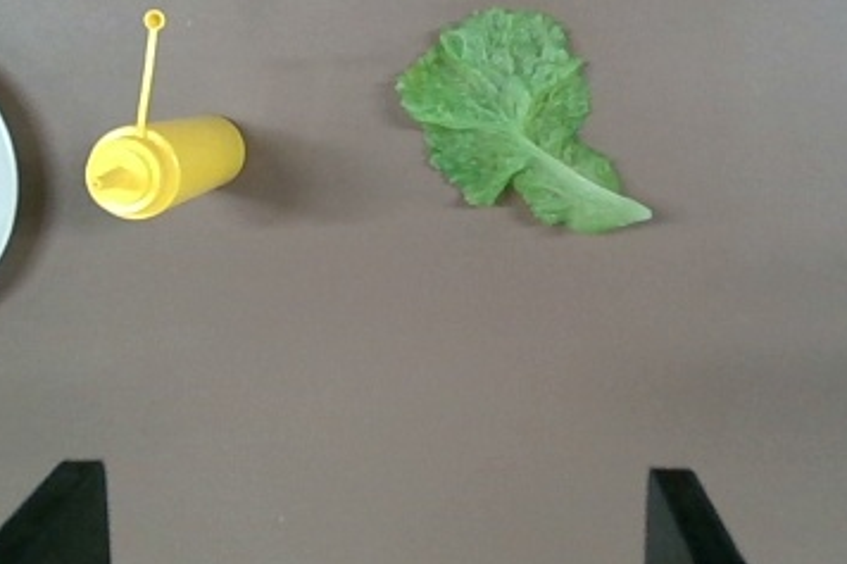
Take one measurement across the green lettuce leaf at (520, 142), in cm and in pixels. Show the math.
Real span ≈ 14.5 cm
Opposite edges: (460, 21), (563, 227)
Apparent span = √((563 − 460)² + (227 − 21)²) = 230 px
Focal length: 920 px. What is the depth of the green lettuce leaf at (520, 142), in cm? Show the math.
Depth = focal length × real span ÷ apparent span = 920 × 14.5 ÷ 230 = 58.0 cm
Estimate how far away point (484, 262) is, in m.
0.60
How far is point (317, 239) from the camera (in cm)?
60.5
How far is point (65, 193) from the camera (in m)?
0.61
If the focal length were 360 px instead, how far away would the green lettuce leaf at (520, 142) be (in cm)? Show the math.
Depth = focal length × real span ÷ apparent span = 360 × 14.5 ÷ 230 = 22.7 cm
